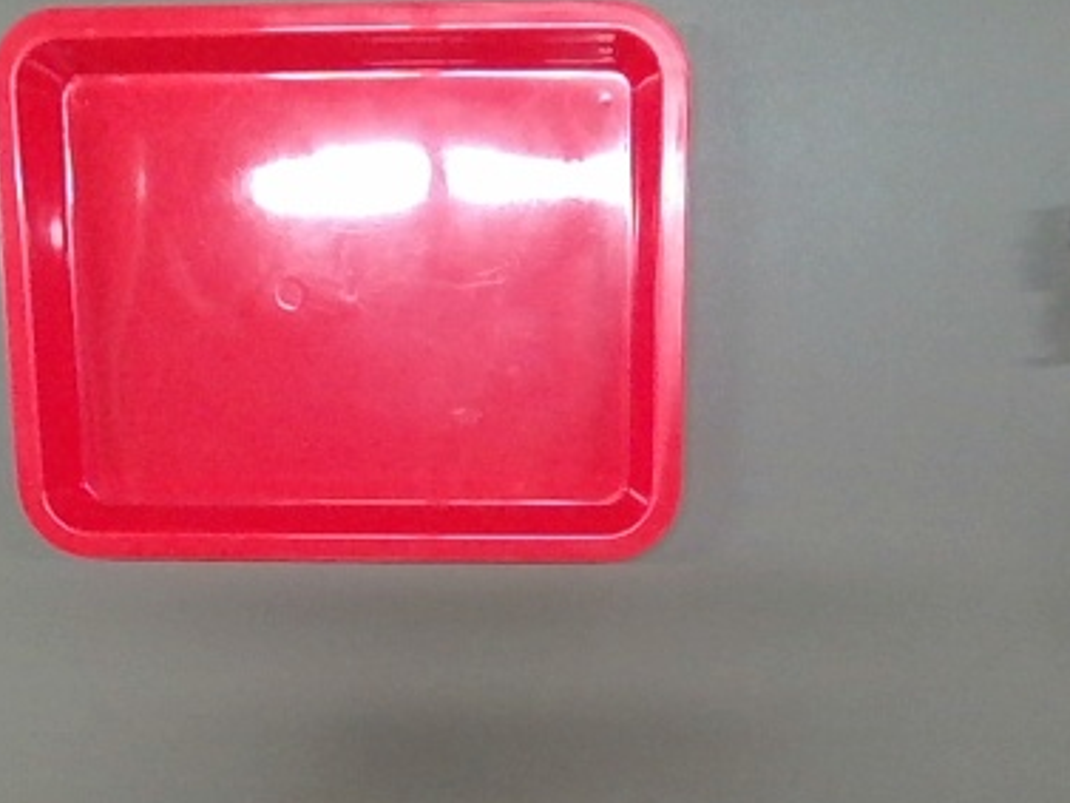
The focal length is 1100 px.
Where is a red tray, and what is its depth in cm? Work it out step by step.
Pixel: (347, 259)
Edge pixels: (6, 288), (682, 278)
Span in the image = √((682 − 6)² + (288 − 278)²) = 676 px
True span ≈ 32.9 cm
Depth = focal length × true span / span in the image = 1100 × 32.9 / 676 = 53.5 cm
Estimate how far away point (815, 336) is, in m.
0.555
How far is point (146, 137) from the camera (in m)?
0.547
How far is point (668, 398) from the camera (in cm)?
53.7
